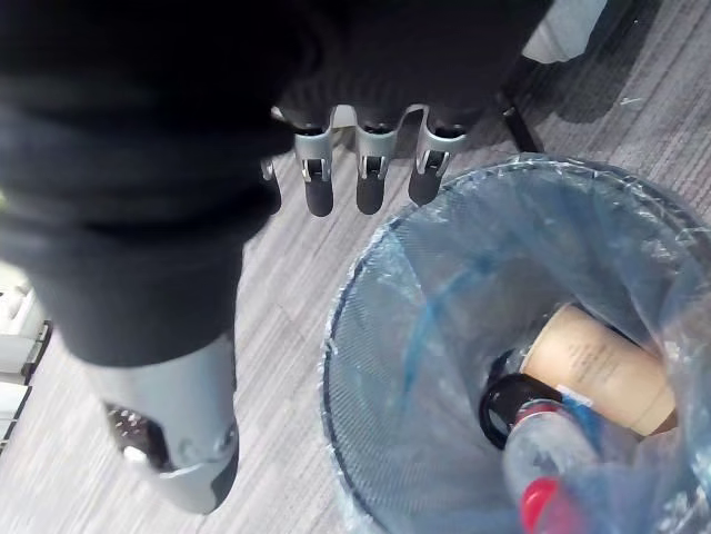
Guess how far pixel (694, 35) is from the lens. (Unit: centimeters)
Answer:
~38.2 centimeters.
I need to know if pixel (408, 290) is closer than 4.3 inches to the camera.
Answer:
Nope.
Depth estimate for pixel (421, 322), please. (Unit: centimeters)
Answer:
~27.8 centimeters.
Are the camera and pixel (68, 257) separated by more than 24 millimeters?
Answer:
Yep.
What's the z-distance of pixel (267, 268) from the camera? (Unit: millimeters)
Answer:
~1011 millimeters.
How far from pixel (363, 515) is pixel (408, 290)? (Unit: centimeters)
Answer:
~15.4 centimeters.
